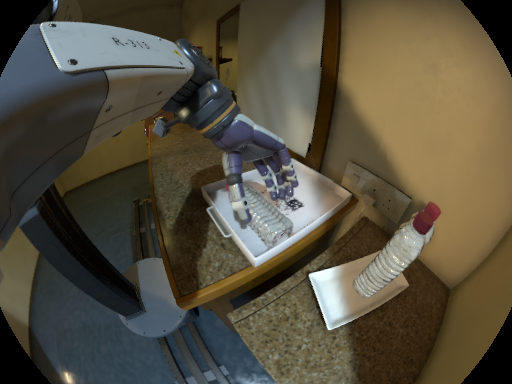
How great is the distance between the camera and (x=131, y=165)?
86.12 inches

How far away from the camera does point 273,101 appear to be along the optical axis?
613mm

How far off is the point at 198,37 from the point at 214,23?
450 millimetres

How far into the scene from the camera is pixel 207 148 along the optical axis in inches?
28.97

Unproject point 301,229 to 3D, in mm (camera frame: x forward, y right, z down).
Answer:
(364, 102, 84)

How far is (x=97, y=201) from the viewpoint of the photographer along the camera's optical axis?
149.2 centimetres

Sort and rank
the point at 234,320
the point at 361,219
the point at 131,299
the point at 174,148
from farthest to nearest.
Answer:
the point at 174,148 → the point at 131,299 → the point at 361,219 → the point at 234,320

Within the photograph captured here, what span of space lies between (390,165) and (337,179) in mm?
195

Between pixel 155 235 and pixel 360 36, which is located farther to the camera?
pixel 155 235

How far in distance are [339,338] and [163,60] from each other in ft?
1.372

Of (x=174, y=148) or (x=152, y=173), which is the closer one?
(x=152, y=173)

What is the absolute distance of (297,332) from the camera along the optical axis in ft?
0.706

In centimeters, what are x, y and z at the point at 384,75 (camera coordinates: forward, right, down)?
(26.0, 31.8, -28.8)

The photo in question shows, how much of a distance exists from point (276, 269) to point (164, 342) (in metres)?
0.861

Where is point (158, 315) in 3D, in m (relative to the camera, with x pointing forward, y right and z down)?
(0.537, -0.447, 0.566)

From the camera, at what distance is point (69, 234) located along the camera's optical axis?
26.8 centimetres

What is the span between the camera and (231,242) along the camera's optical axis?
0.337 m

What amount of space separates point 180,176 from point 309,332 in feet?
1.852

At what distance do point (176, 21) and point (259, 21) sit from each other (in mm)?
2246

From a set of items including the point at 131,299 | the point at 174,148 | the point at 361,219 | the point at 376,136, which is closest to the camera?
the point at 376,136

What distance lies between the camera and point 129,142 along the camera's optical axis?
200.3 centimetres

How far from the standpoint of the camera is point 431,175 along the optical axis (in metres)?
0.245
